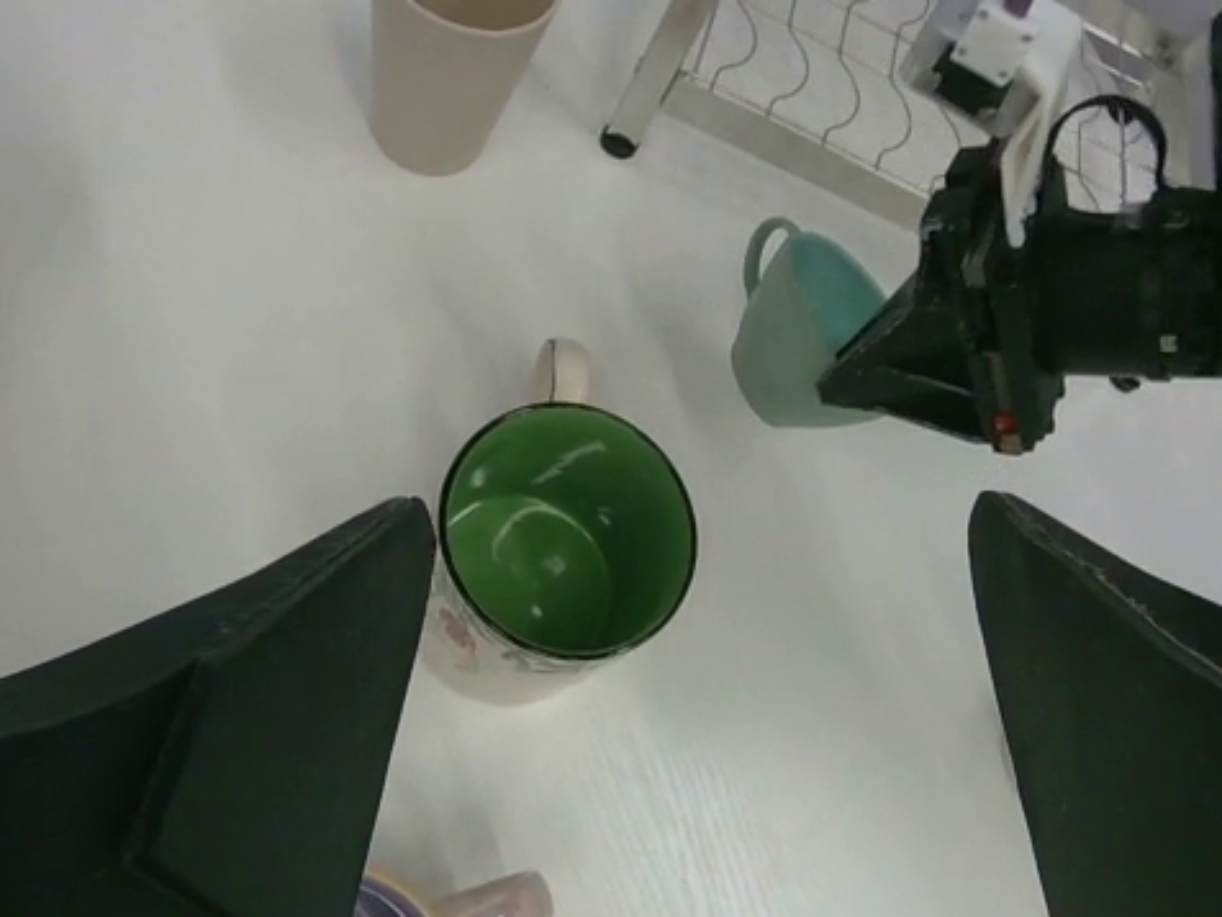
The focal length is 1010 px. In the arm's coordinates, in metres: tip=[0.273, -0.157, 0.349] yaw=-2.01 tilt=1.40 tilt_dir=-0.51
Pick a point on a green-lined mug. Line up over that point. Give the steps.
Green-lined mug: pixel (563, 548)
Where the gripper would land: (412, 796)
Offset right in the picture ≈ 0.054 m
Offset up in the picture ≈ 0.113 m
Picture right, in the arm's axes = (cos(yaw), sin(yaw)) = (cos(-2.01), sin(-2.01)) = (-0.425, -0.905)
Picture up, in the arm's axes = (-sin(yaw), cos(yaw)) = (0.905, -0.425)
Move = offset right × picture right + offset up × picture up = 0.054 × (-0.425, -0.905) + 0.113 × (0.905, -0.425) = (0.079, -0.097) m
New position = tip + move = (0.273, -0.157) + (0.079, -0.097) = (0.352, -0.254) m
Distance to move = √(0.079² + (-0.097)²) = 0.125 m
Already lined up (within 0.02 m)? 0.125 ≥ 0.02, so no
